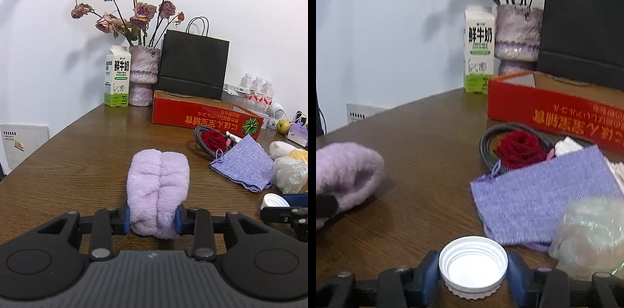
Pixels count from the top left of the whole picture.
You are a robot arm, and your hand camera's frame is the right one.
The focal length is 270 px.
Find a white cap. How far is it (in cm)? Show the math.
Location: (473, 265)
Edges: (473, 235), (473, 300)
Apparent size = 300 − 235 = 65 px
Real size ≈ 3.5 cm
Distance = focal length × real size / apparent size = 270 × 3.5 / 65 = 14.5 cm
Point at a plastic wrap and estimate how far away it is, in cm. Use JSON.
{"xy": [596, 236], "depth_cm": 14.0}
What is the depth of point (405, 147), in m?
0.354
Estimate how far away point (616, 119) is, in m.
0.348
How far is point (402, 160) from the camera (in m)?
0.320
